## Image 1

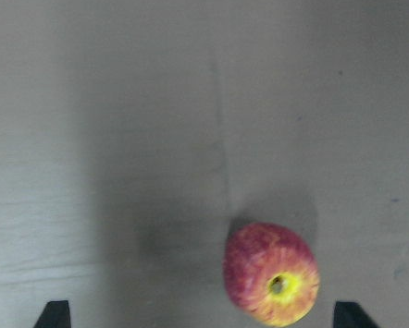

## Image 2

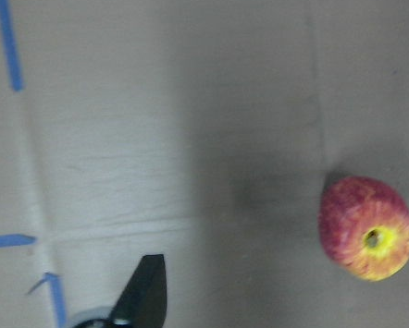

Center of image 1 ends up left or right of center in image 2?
right

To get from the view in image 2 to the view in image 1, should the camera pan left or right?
right

